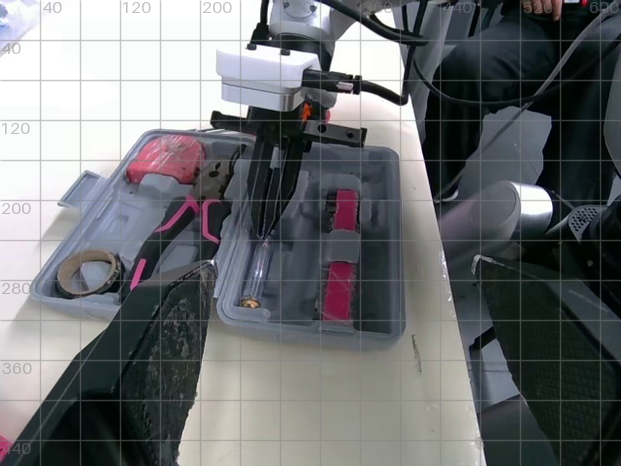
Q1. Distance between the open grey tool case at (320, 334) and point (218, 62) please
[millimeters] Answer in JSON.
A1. {"value_mm": 160}

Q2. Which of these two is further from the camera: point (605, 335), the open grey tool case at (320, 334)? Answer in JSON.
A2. {"value": "open grey tool case at (320, 334)"}

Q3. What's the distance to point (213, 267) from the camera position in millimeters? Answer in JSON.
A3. {"value_mm": 102}

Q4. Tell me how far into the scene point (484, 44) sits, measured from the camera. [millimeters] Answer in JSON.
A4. {"value_mm": 882}

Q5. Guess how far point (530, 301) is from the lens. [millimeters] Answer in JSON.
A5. {"value_mm": 78}

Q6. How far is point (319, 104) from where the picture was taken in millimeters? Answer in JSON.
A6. {"value_mm": 273}

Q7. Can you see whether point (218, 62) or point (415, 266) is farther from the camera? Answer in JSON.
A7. {"value": "point (415, 266)"}

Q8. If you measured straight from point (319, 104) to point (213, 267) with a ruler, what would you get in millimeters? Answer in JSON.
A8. {"value_mm": 201}

